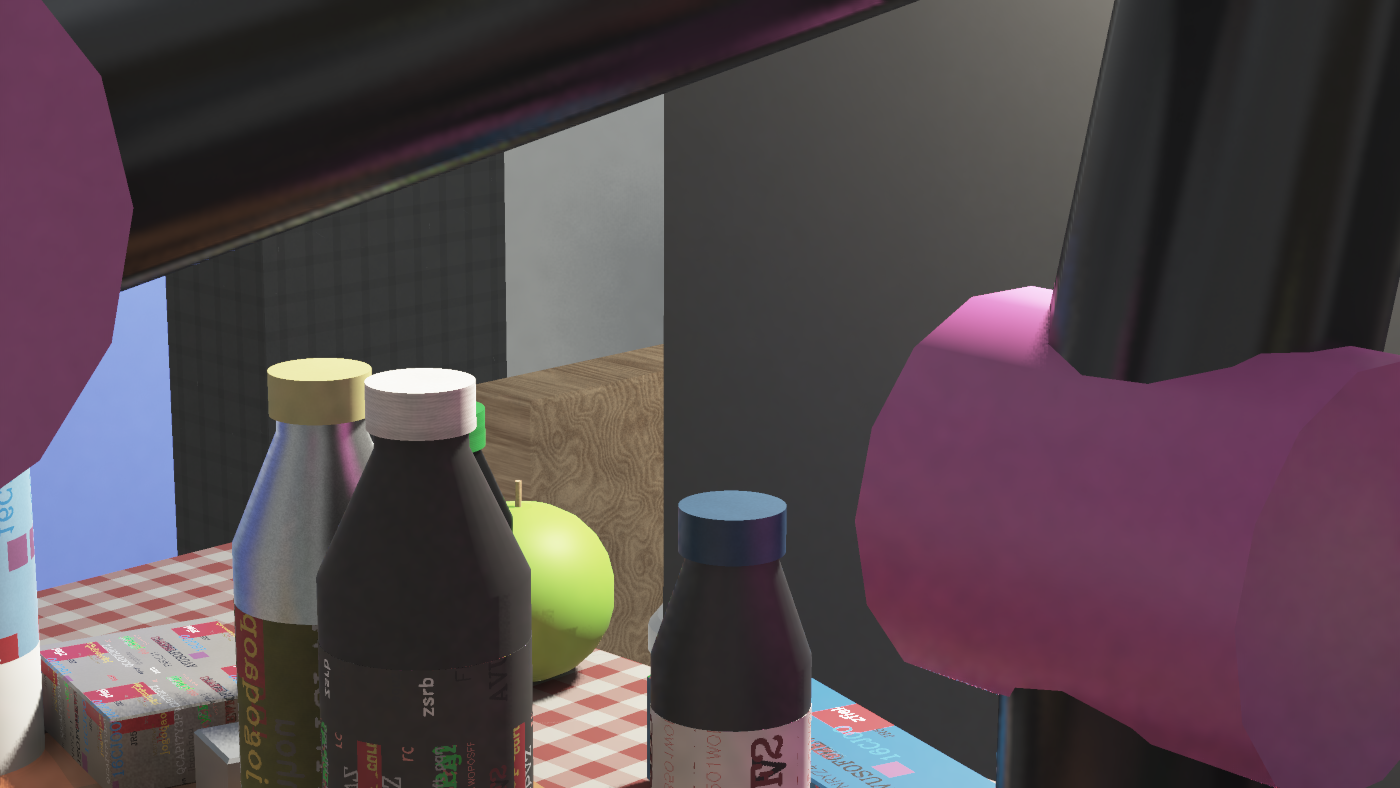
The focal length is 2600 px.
| the box at (140, 699)-the spot at (407, 197) closer to camera | box at (140, 699) |
| the spot at (1262, 317) depth (inches) | 23.9 |
| sensor-to-bottle at (731, 654) distance (inches) | 27.8 |
| proximity winner the spot at (1030, 99) vs the spot at (459, 710) | spot at (459, 710) |
| 3D distance between the bottle at (731, 654) and the box at (140, 699) (inches) | 10.9 |
| range offset the spot at (307, 403) behind the spot at (1393, 460) (inches) | 5.3 |
